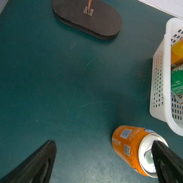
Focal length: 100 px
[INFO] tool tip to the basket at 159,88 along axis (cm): 16.1
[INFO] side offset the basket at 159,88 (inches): 5.3 right
